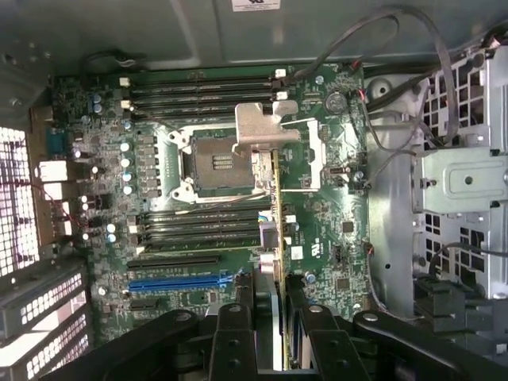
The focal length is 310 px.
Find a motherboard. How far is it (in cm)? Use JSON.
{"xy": [184, 208], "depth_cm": 30.7}
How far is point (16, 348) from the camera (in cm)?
21.2
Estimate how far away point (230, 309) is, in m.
0.108
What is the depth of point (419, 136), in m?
0.318
